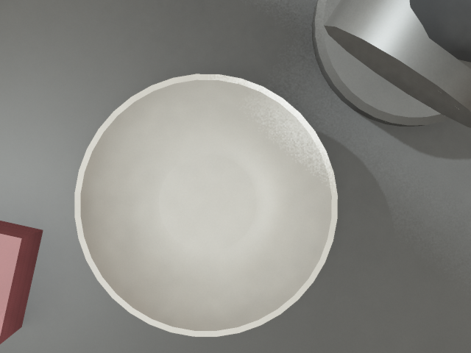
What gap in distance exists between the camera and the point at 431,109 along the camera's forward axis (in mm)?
643

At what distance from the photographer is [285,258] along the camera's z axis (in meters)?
0.664

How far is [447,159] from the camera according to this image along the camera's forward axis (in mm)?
678

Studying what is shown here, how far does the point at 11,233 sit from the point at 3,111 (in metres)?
0.086

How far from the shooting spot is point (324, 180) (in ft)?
2.114

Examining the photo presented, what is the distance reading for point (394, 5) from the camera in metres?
0.481

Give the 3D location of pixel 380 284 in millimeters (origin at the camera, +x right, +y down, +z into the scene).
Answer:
(78, 59, 680)

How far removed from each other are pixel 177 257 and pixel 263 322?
66 mm

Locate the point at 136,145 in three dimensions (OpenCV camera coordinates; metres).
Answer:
(-0.052, -0.016, 0.665)

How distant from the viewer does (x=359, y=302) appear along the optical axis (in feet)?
2.230

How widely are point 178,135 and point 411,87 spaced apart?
0.593 ft

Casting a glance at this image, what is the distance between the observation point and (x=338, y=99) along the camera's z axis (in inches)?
26.69

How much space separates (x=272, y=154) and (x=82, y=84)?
11.0 cm

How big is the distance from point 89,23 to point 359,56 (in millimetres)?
196

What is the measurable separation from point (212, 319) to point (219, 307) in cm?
1.0

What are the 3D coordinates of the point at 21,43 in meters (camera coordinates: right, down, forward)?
(-0.115, -0.072, 0.677)

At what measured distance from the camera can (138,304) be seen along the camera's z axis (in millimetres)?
646

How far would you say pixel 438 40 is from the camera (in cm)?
46.7
